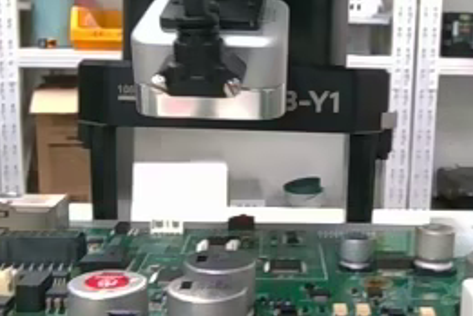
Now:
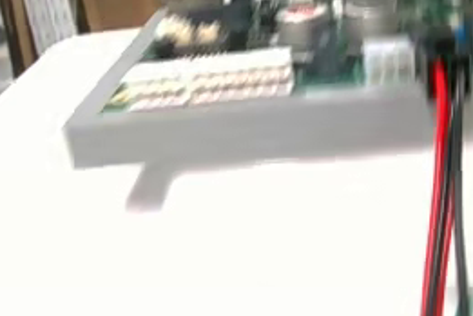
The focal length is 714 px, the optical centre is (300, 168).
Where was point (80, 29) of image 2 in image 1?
[29, 183]
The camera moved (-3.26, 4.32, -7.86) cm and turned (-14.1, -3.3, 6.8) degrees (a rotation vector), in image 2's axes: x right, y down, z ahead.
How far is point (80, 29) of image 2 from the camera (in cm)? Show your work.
In image 1: (29, 183)
Lens distortion: small
Corrected for the turn = (29, 183) rotated by (14.1, 3.3, -6.8) degrees = (64, 36)
Disparity in x = 64 − 80 = -16 px
Pixels from centre = 64 − 300 = -236 px
Depth = (focal length × move right − pixels from centre × move ahead) ÷ disparity = (714 × (-3.26) − (-236) × (-7.86)) ÷ (-16) = (-2327.64 − 1854.96) ÷ (-16) = -4182.6 ÷ (-16) = 261.4 cm
